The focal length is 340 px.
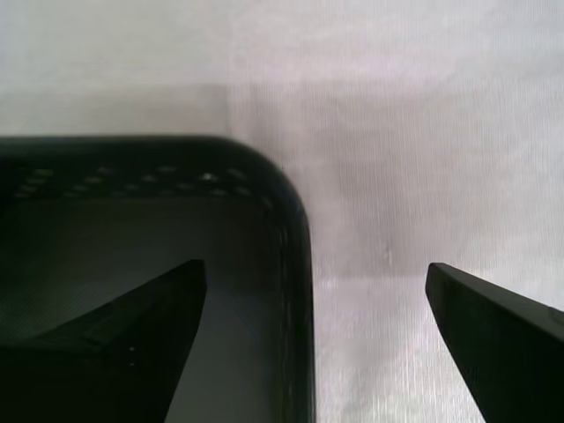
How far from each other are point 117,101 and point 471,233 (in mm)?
161

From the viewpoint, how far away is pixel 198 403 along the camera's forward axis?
0.135 m

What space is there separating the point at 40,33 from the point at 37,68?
0.016 m

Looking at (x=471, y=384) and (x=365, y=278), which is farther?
(x=365, y=278)

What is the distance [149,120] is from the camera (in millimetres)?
144

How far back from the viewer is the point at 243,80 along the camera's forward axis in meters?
0.147

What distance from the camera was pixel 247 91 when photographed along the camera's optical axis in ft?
0.481

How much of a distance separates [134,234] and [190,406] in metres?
0.072

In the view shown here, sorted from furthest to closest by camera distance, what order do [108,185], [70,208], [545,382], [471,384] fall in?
[70,208], [108,185], [471,384], [545,382]

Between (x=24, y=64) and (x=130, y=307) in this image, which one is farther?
(x=24, y=64)

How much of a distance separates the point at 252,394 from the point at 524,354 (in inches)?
4.00

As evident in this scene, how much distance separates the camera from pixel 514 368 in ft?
0.233

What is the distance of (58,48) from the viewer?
14.5 cm

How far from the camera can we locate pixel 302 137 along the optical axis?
14.6 cm

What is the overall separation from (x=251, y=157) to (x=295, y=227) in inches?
0.88

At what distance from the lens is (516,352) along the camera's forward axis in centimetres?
7.0

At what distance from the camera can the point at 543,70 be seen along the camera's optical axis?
151 mm

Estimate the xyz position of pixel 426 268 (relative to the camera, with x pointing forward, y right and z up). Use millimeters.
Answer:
(143, 58, -23)

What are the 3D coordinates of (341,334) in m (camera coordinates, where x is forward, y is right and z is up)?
(0.139, 0.022, -0.050)

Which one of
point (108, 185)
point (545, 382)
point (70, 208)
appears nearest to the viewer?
point (545, 382)

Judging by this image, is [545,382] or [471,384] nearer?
[545,382]

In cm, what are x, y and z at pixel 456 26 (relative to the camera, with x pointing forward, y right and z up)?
(15.1, 7.5, 8.4)
